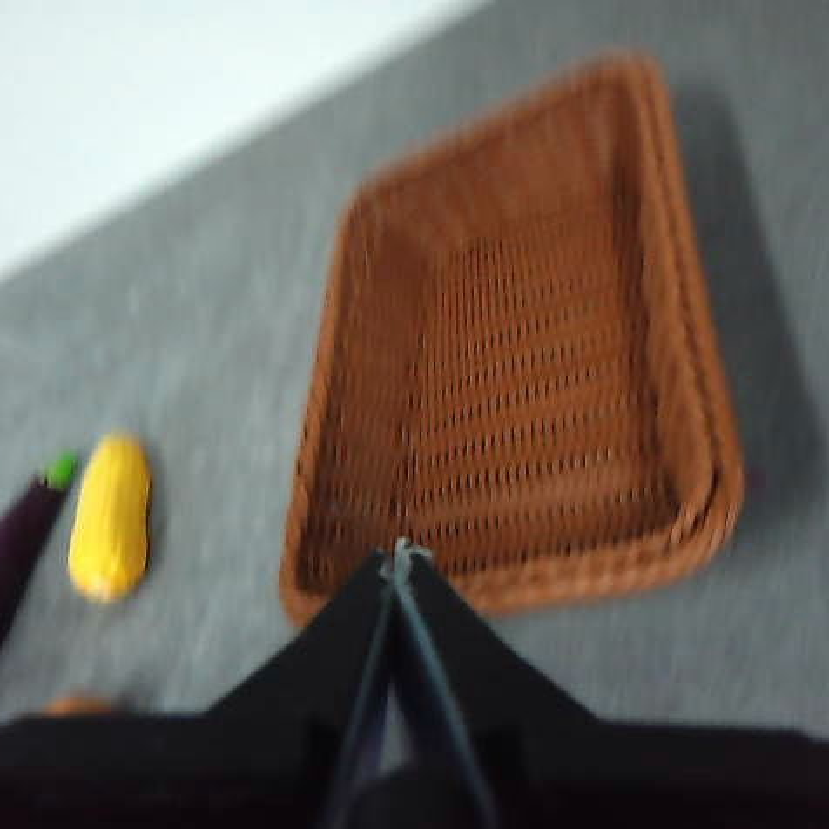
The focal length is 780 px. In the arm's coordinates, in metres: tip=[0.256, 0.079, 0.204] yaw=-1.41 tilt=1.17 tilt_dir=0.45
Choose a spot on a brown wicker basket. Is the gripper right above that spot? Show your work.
Brown wicker basket: at (519, 408)
Spot straight below the gripper: (728, 820)
Error right in the image ≈ -0.045 m
Error up in the image ≈ 0.180 m
Image right, in the arm's axes = (cos(yaw), sin(yaw)) = (cos(-1.41), sin(-1.41)) = (0.160, -0.987)
Image up, in the arm's axes = (-sin(yaw), cos(yaw)) = (0.987, 0.160)
Move = error right × image right + error up × image up = -0.045 × (0.160, -0.987) + 0.180 × (0.987, 0.160) = (0.170, 0.073) m
New position = tip + move = (0.256, 0.079) + (0.170, 0.073) = (0.426, 0.152) m
Length of the move = √(0.170² + 0.073²) = 0.185 m
Lined up (within 0.02 m)? 0.185 ≥ 0.02, so no
